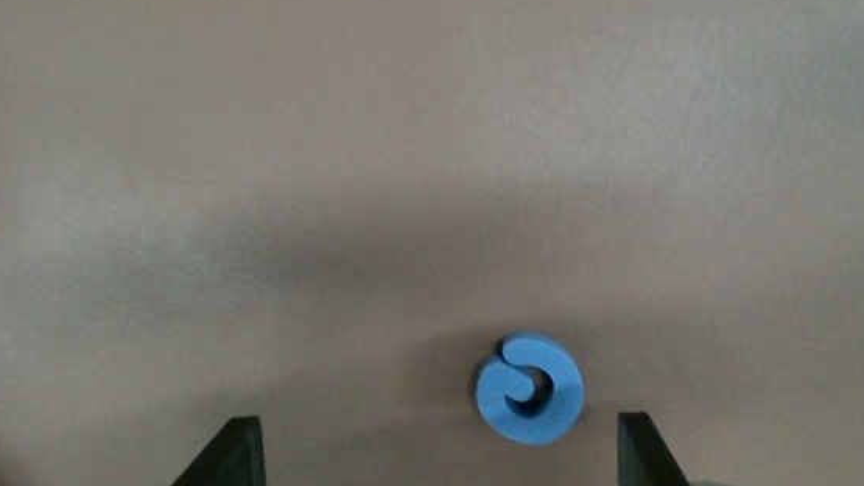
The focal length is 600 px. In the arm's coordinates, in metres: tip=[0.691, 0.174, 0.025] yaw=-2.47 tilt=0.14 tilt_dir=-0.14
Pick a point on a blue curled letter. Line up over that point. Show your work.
Blue curled letter: pixel (520, 412)
Going straight down, the gripper lands at: (455, 389)
Offset right in the picture ≈ 0.021 m
Offset up in the picture ≈ -0.006 m
Picture right, in the arm's axes = (cos(yaw), sin(yaw)) = (cos(-2.47), sin(-2.47)) = (-0.783, -0.622)
Picture up, in the arm's axes = (-sin(yaw), cos(yaw)) = (0.622, -0.783)
Move = offset right · picture right + offset up · picture up = 0.021 · (-0.783, -0.622) + (-0.006) · (0.622, -0.783) = (-0.020, -0.008) m
Target = tip + move = (0.691, 0.174) + (-0.020, -0.008) = (0.671, 0.166) m
Distance to move = √((-0.020)² + (-0.008)²) = 0.022 m
Lined up before moving (within 0.02 m)? 0.022 ≥ 0.02, so no
